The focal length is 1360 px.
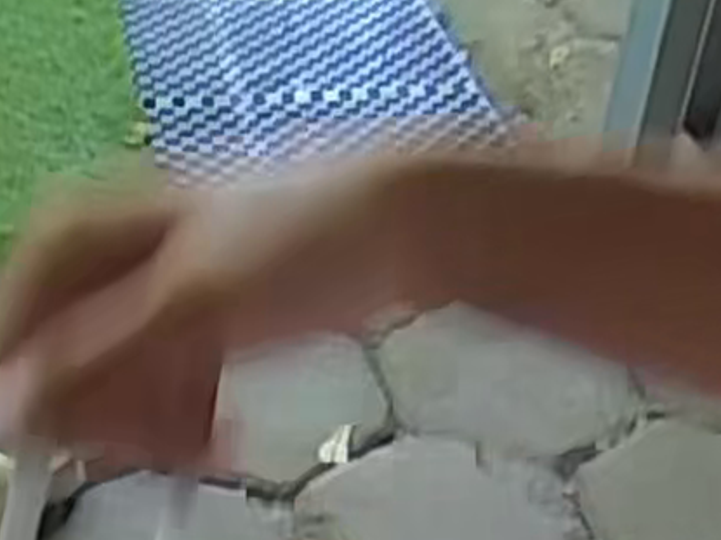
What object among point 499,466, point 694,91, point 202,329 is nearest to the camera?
point 202,329

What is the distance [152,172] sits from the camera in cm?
126.0

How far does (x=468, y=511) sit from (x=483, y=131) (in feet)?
1.75

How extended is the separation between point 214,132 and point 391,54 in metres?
0.29

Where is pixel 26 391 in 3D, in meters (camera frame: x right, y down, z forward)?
(-0.076, 0.028, 0.305)

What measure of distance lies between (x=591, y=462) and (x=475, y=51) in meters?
0.69

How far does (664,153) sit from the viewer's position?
3.892 feet

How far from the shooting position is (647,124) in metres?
1.17

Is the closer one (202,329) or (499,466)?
(202,329)

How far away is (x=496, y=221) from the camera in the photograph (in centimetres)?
36.7

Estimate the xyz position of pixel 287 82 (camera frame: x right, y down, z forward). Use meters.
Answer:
(-0.079, -0.202, 1.481)

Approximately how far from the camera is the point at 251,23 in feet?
5.25

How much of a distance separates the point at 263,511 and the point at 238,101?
572 millimetres

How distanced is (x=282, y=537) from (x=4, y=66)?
704 millimetres

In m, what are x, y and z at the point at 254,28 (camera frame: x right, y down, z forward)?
(-0.123, -0.279, 1.583)

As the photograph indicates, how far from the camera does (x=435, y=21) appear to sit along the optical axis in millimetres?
1642

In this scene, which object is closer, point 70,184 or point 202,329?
point 202,329

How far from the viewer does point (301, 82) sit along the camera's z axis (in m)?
1.48

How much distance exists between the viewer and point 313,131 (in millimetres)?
1406

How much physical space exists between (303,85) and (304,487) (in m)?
0.60

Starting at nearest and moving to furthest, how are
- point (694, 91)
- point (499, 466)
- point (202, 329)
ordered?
point (202, 329), point (499, 466), point (694, 91)

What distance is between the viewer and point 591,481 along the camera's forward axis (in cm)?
102.7
